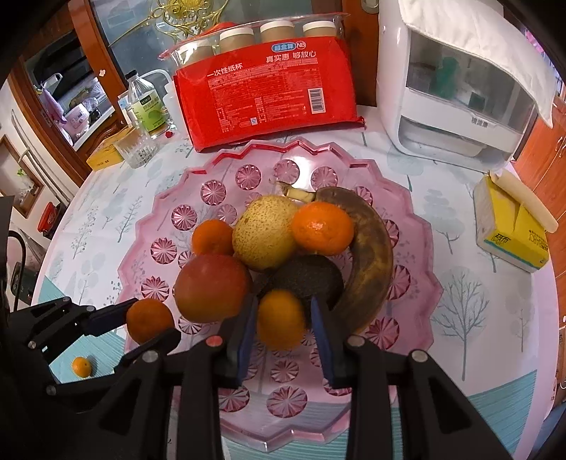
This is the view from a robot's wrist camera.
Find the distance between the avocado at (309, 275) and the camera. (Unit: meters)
Close to 0.155 meters.
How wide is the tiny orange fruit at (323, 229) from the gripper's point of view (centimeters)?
Approximately 4.6 centimeters.
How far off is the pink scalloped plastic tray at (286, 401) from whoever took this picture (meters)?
Somewhere near 0.124 meters.
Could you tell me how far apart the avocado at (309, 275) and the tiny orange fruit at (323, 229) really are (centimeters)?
Best guess: 3.5 centimeters.
